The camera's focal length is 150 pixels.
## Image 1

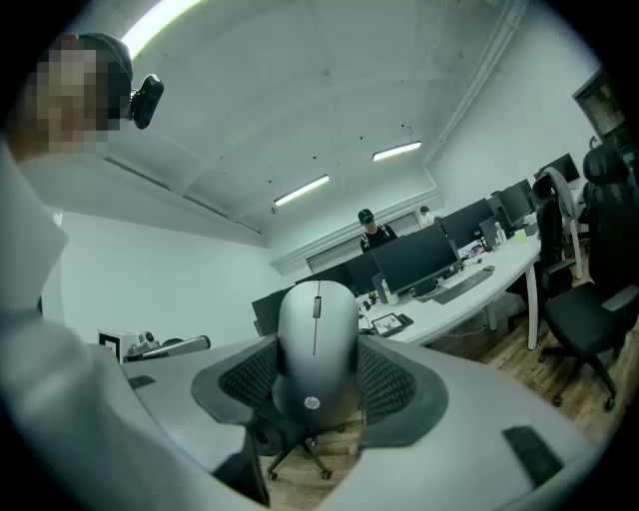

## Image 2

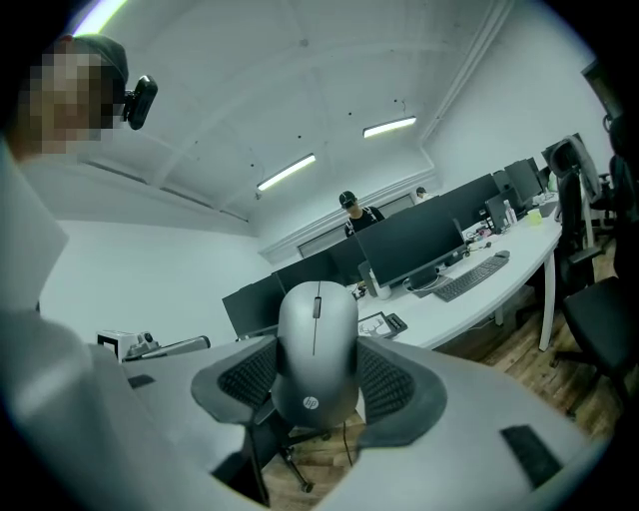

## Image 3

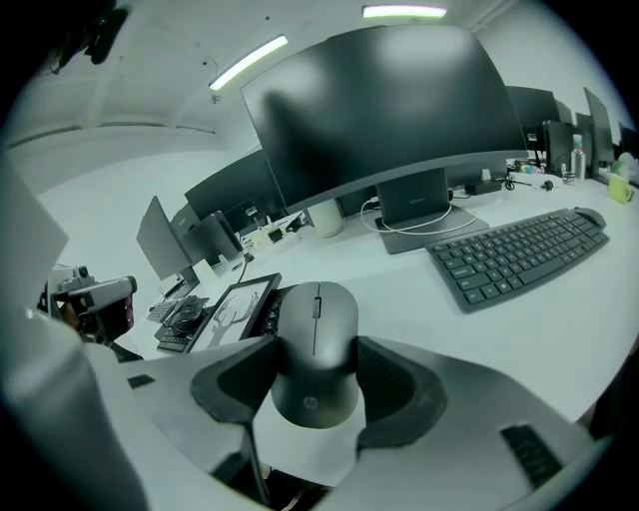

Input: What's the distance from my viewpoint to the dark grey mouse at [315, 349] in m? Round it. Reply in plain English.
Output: Close to 0.1 m.
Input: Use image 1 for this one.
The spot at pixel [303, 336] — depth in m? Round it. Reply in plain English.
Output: Looks like 0.1 m.
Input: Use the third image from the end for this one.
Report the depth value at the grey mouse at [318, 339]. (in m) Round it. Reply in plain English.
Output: Close to 0.1 m.
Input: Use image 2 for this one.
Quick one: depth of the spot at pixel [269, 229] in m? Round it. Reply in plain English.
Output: Its depth is about 4.0 m.
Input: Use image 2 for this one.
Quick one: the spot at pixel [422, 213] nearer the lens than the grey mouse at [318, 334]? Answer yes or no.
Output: No.
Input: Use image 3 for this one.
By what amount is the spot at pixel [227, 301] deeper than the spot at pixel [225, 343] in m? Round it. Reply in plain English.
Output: I'd say 0.1 m.
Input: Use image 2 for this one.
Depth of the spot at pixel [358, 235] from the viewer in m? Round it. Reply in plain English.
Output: The depth is 0.8 m.
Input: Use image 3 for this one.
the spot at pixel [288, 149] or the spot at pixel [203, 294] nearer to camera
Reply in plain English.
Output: Closer: the spot at pixel [288, 149]
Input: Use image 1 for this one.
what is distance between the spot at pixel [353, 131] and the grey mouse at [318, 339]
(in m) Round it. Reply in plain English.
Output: 3.6 m
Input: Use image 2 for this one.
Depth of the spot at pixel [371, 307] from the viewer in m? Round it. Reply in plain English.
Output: It's 0.9 m away.
